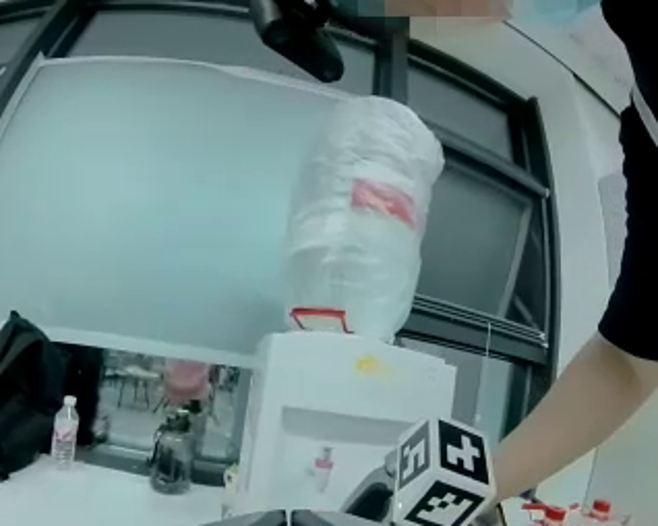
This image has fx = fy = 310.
What's the z-distance of the white bench located at x=36, y=500 from the camera, in cm?
Answer: 41.8 centimetres
What's the z-distance of the upturned jug located at x=359, y=228 from the camera, in cm?
Answer: 55.3 centimetres
What's the z-distance of the dispenser located at x=336, y=406 from the camera, in cm?
Answer: 41.1 centimetres
What's the z-distance of the surface at x=410, y=154 from the camera, in cm?
Answer: 62.2 centimetres
What's the z-distance of the surface at x=176, y=106 from the camera, in cm?
Answer: 128.7 centimetres
What's the z-distance of the surface at x=522, y=319 from the camera, in cm?
Answer: 156.7 centimetres
How far is the surface at x=83, y=299 from me, looking through this camera, in cm?
Answer: 94.6 centimetres
Farther one, the surface at x=85, y=154 or the surface at x=330, y=315?
Answer: the surface at x=85, y=154
